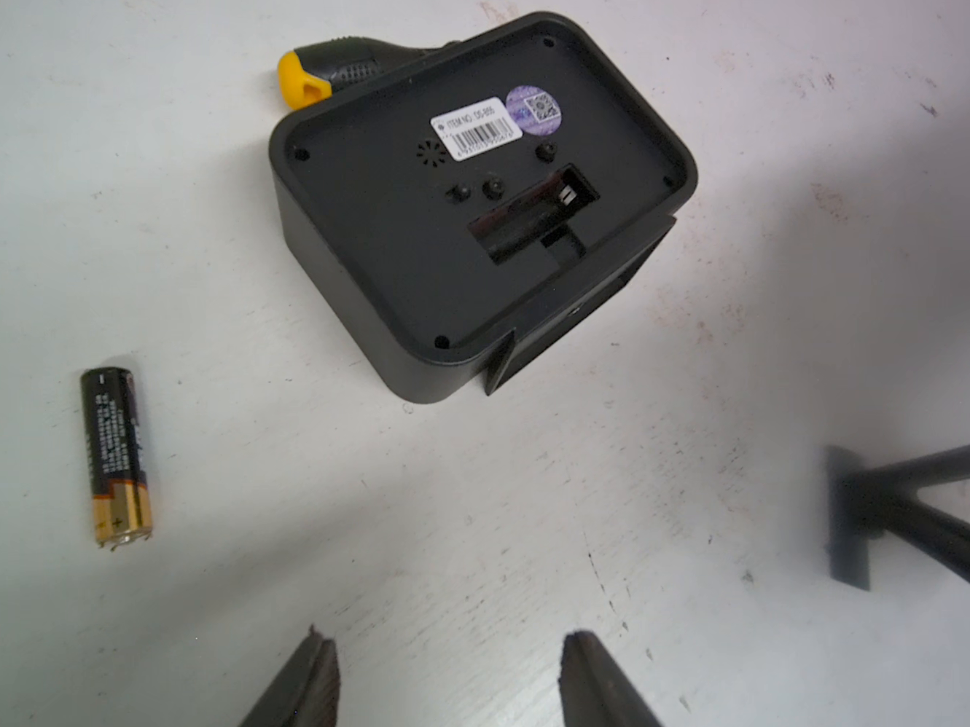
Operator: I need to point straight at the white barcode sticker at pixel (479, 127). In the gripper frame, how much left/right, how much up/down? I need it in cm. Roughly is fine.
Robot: right: 1, then up: 8
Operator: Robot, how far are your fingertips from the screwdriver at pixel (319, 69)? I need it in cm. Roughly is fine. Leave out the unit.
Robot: 20
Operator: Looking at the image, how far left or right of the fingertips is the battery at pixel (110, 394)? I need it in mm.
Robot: left: 104
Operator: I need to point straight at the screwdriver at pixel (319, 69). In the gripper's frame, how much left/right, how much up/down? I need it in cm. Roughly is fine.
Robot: left: 5, then up: 10
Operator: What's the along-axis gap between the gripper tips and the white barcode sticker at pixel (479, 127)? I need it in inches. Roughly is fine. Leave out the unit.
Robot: 6
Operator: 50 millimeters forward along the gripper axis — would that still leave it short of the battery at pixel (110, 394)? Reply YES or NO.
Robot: YES
